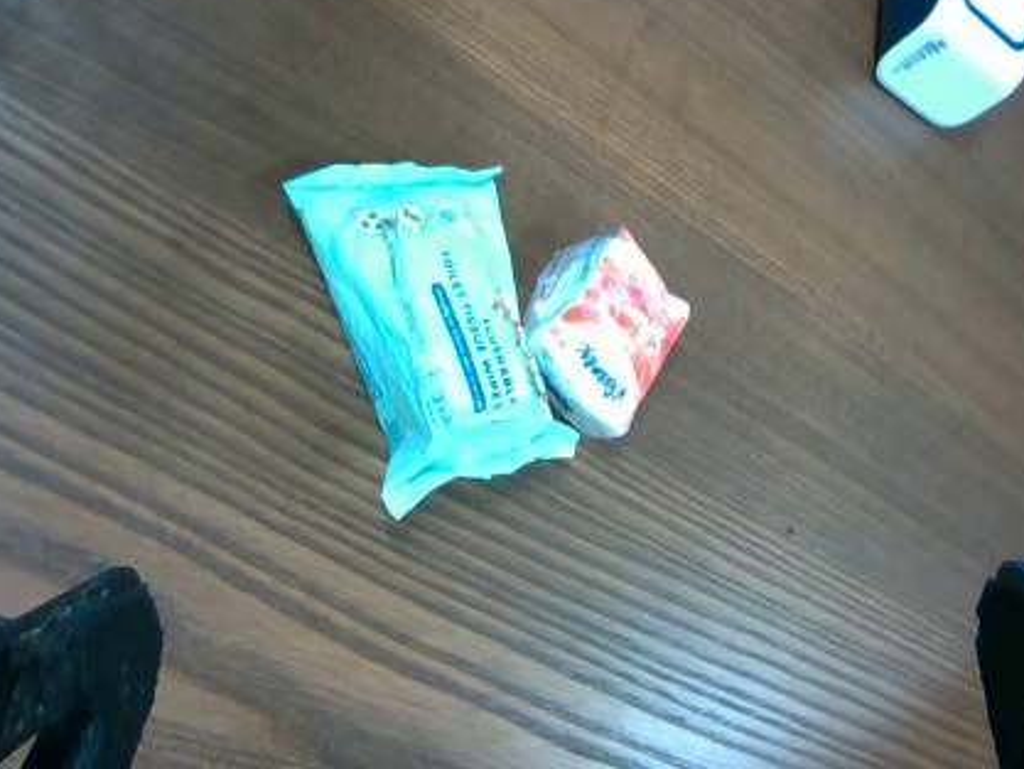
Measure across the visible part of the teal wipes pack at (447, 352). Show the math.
True size ≈ 11.9 cm
Opposite edges: (388, 166), (487, 477)
Size in the image = √((487 - 388)² + (477 - 166)²) = 326 px
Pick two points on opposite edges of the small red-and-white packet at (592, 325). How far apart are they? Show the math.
True size ≈ 5.9 cm
Opposite edges: (534, 293), (662, 363)
Size in the image = √((662 - 534)² + (363 - 293)²) = 146 px
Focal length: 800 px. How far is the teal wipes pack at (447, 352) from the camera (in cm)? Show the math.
Depth = focal length · true size / size in the image = 800 · 11.9 / 326 = 29.2 cm
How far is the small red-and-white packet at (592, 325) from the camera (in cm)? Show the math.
Depth = focal length · true size / size in the image = 800 · 5.9 / 146 = 32.3 cm
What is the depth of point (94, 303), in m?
0.252
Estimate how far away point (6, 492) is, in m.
0.228
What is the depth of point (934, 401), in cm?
47.0
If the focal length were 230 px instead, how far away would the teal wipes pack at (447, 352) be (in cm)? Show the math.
Depth = focal length · true size / size in the image = 230 · 11.9 / 326 = 8.4 cm
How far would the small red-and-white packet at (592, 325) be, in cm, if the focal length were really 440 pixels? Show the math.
Depth = focal length · true size / size in the image = 440 · 5.9 / 146 = 17.8 cm
